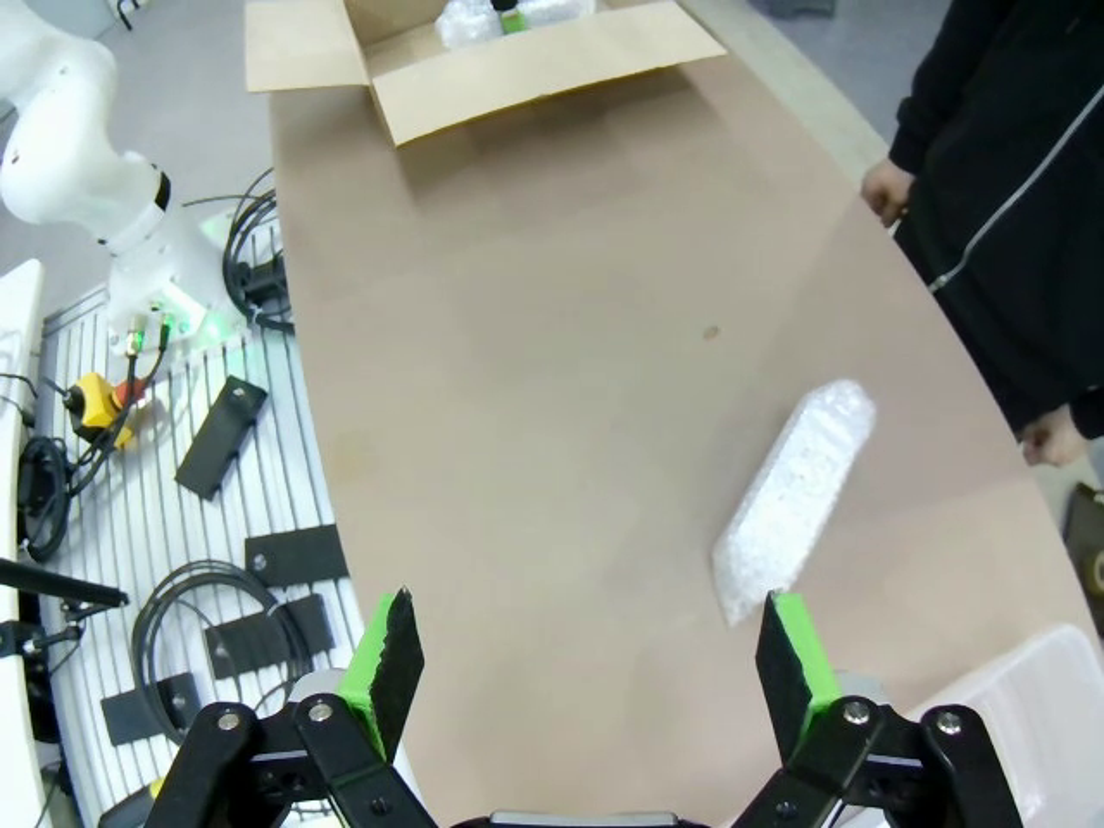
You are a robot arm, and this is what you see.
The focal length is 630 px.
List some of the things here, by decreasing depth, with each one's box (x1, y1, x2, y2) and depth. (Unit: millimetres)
- black rectangular plate: [176, 376, 267, 500]; 683 mm
- black rectangular plate: [245, 524, 348, 586]; 619 mm
- black rectangular plate: [204, 595, 335, 680]; 585 mm
- black rectangular plate: [100, 673, 200, 747]; 553 mm
- open cardboard box: [247, 0, 724, 147]; 536 mm
- bubble wrapped package: [712, 380, 876, 626]; 398 mm

